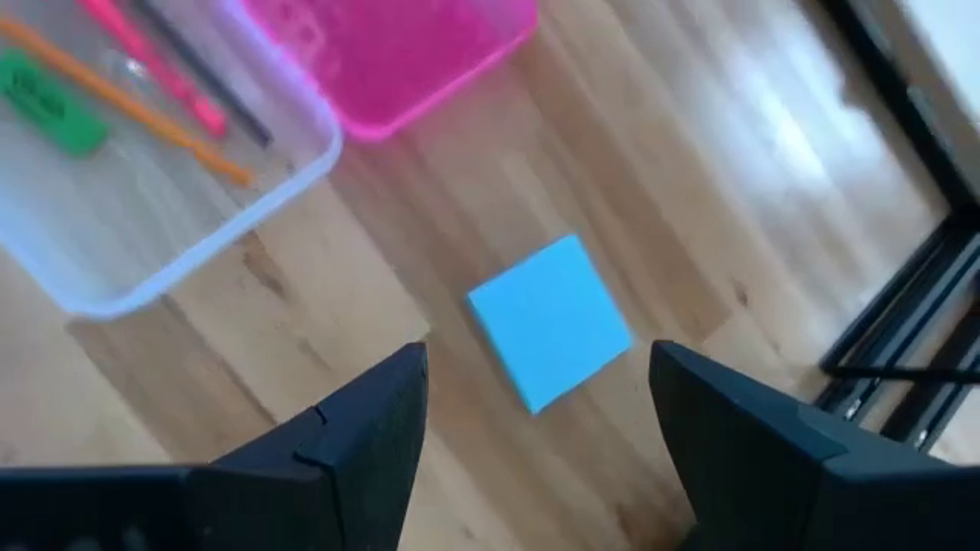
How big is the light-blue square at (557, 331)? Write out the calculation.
Physical size: about 7.9 cm
Opposite edges: (519, 262), (584, 380)
Size in pixels = sqrt((584 - 519)^2 + (380 - 262)^2) = 135 px
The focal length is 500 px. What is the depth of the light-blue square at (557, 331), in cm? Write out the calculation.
Depth = focal length * physical size / size in pixels = 500 * 7.9 / 135 = 29.3 cm
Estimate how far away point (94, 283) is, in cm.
22.2
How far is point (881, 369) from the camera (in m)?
0.34
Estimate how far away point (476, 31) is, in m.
0.30
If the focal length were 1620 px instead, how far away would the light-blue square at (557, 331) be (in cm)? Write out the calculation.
Depth = focal length * physical size / size in pixels = 1620 * 7.9 / 135 = 94.8 cm
